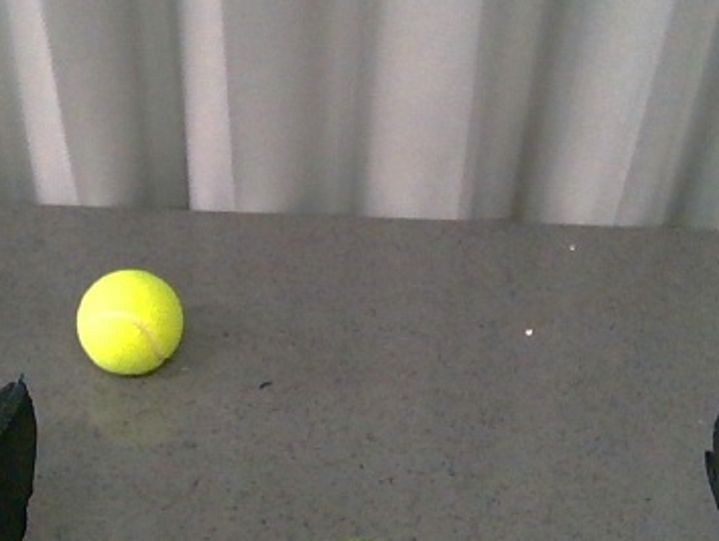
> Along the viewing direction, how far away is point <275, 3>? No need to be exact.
62 centimeters
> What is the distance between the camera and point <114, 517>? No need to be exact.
43 centimeters
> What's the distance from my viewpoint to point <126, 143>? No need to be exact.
69 centimeters
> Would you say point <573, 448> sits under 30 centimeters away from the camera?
No
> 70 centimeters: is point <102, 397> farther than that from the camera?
No
